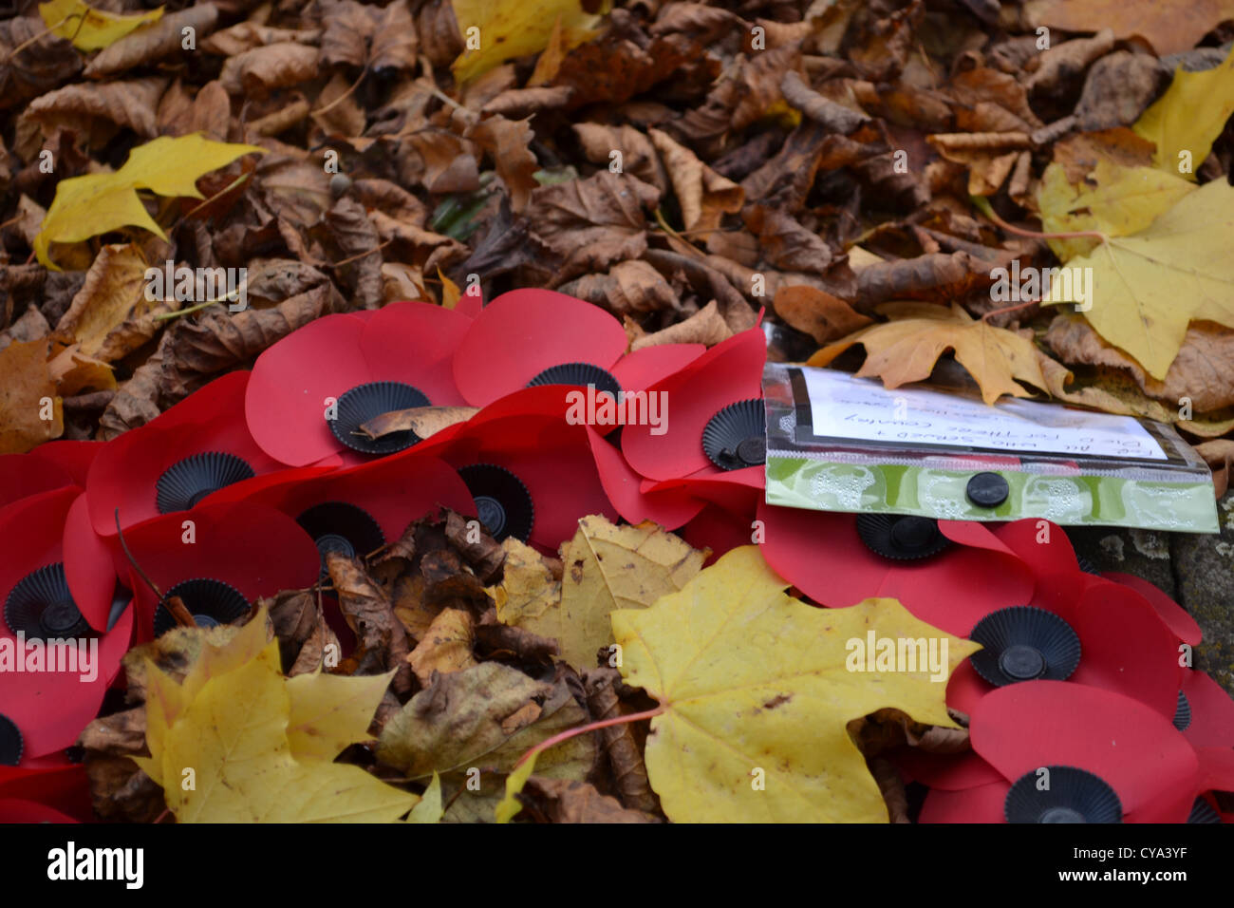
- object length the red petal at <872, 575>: 6 centimetres
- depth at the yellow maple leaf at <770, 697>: 32 centimetres
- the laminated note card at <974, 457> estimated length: 11 centimetres
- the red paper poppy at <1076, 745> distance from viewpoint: 32 centimetres
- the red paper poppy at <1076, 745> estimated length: 6 centimetres
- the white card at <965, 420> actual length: 10 centimetres
